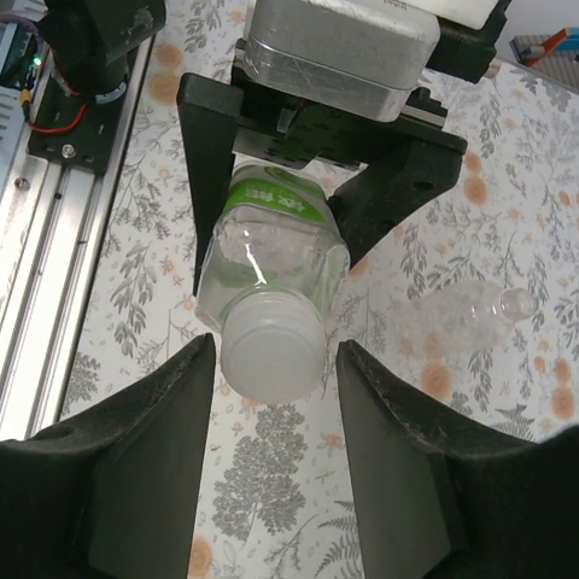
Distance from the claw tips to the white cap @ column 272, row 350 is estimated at 0.8 centimetres.
